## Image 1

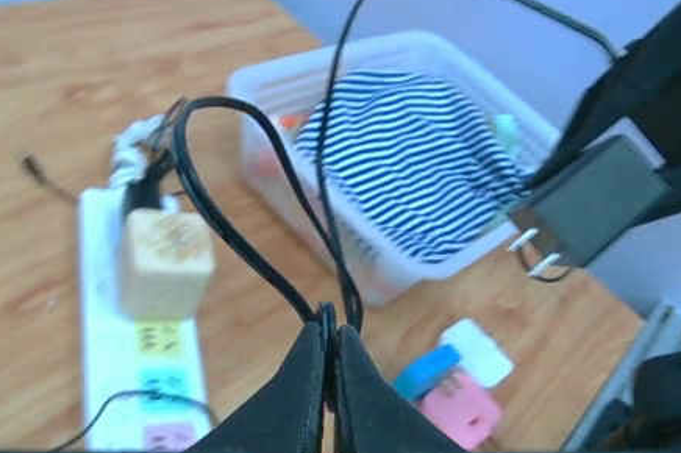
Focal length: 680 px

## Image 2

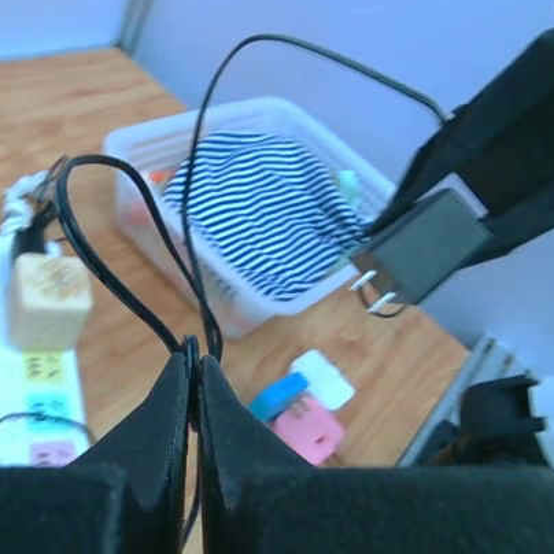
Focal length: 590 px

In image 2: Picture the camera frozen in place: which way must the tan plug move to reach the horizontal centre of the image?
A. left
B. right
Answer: B. right
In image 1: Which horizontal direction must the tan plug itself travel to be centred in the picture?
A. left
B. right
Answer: B. right
